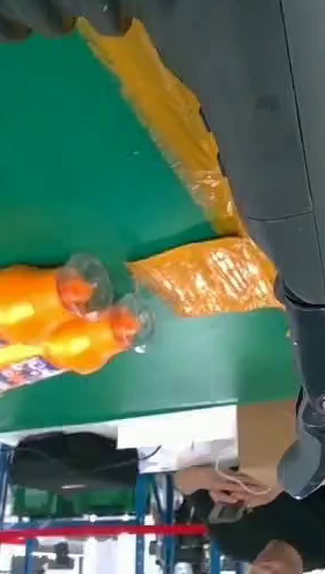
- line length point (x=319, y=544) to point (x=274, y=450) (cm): 71.0
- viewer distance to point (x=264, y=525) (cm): 128.2
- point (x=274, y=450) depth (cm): 76.3
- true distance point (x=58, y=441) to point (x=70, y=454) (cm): 3.8
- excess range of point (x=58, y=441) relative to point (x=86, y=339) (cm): 51.1
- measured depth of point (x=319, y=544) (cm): 125.8
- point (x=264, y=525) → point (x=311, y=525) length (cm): 13.1
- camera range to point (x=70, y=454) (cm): 99.6
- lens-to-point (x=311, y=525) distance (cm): 127.4
